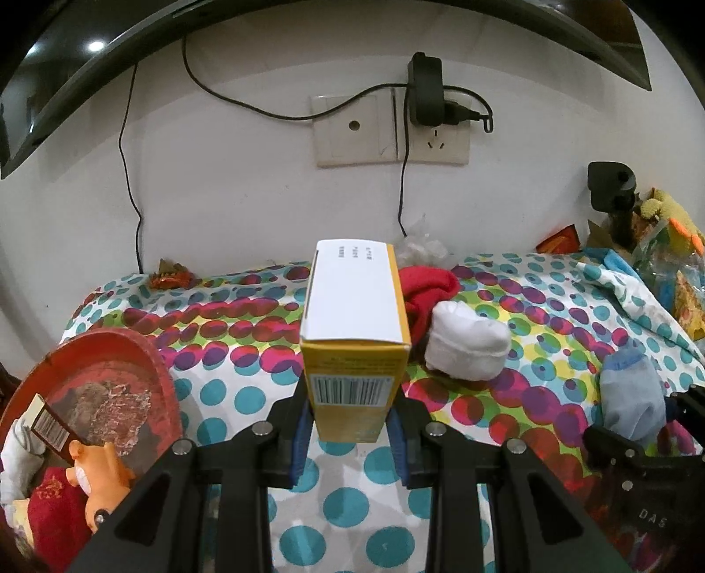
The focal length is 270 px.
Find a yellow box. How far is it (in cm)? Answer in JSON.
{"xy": [356, 343], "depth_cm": 6.7}
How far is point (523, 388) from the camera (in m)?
0.161
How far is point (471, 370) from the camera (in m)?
0.149
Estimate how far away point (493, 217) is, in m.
0.296
